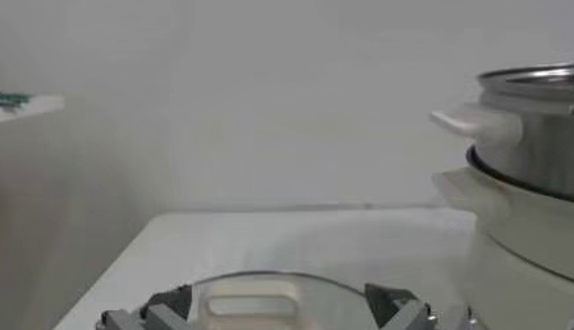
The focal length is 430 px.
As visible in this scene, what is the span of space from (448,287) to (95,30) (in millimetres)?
611

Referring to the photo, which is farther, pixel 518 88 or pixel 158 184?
pixel 158 184

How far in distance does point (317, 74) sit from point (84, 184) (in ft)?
1.43

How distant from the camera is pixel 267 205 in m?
0.72

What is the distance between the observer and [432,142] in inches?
26.65

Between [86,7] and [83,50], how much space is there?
6.5cm

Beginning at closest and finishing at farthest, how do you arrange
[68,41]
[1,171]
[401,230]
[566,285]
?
[566,285]
[401,230]
[68,41]
[1,171]

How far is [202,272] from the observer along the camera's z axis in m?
0.51

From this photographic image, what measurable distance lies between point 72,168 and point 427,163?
0.59m

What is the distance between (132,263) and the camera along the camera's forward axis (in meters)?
0.54

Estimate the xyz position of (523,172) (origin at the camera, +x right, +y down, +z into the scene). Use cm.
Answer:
(17.0, 0.6, 32.3)

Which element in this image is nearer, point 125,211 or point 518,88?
point 518,88

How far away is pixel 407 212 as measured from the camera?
0.68m

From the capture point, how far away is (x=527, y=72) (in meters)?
0.46

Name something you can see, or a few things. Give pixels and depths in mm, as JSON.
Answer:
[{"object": "cover", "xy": [254, 301], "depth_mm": 345}]

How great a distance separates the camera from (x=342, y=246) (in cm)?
57.2

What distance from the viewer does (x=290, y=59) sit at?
65.8 centimetres

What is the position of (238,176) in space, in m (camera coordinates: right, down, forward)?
(-0.081, 0.020, 0.707)
